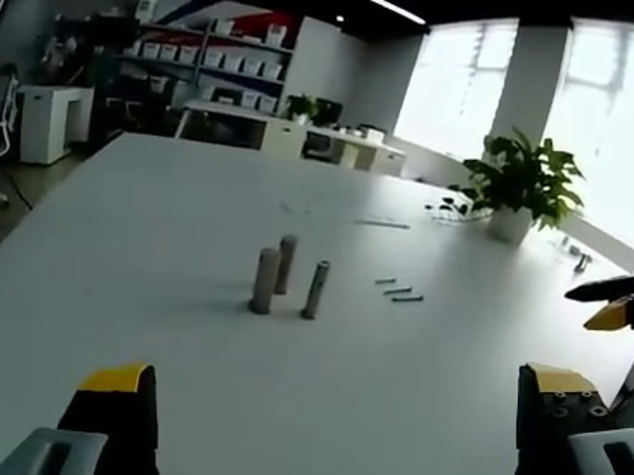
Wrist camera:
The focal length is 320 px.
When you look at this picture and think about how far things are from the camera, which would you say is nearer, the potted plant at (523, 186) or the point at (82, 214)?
point at (82, 214)
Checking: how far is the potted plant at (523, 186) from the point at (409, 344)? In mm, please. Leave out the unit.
756
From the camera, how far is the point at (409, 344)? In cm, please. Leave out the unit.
32.1
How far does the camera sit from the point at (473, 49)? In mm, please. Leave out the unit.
3053
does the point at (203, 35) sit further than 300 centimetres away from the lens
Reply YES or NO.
YES
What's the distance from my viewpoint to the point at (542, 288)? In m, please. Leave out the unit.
0.588
